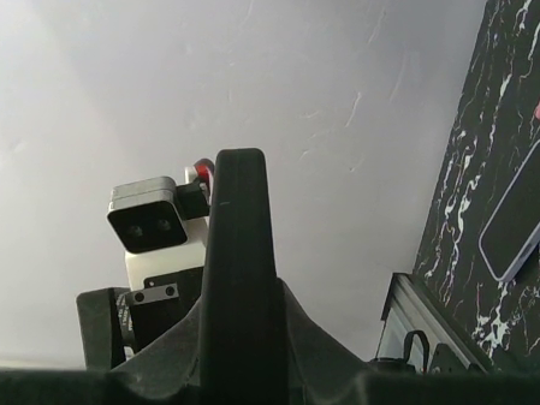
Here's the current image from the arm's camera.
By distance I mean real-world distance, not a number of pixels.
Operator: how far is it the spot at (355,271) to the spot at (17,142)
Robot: 23.8 in.
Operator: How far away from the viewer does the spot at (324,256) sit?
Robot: 32.5 in.
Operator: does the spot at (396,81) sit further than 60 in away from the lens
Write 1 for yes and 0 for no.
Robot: 0
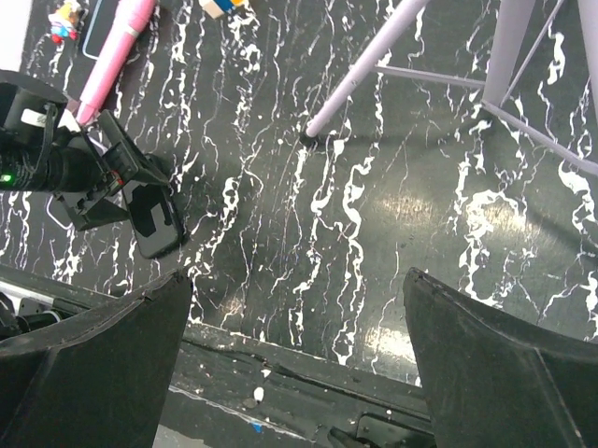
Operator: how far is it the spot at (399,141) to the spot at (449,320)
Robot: 13.7 in.
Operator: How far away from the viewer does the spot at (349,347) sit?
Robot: 16.5 in.
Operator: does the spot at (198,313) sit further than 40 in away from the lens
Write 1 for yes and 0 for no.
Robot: 0
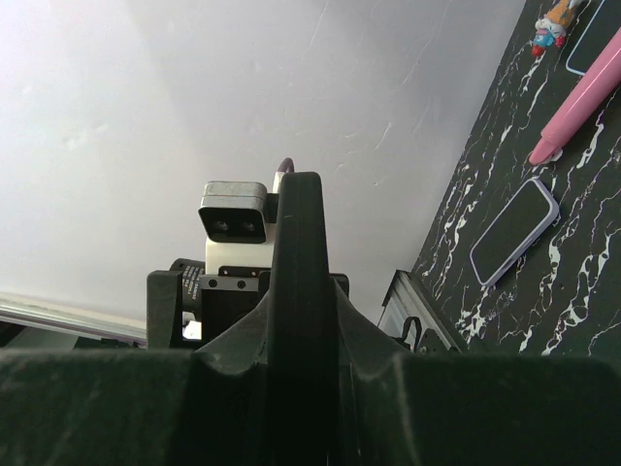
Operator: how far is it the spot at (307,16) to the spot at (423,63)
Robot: 9.1 in.
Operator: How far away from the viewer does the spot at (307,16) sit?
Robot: 26.2 in.
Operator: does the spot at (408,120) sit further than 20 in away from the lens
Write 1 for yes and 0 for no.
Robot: 1
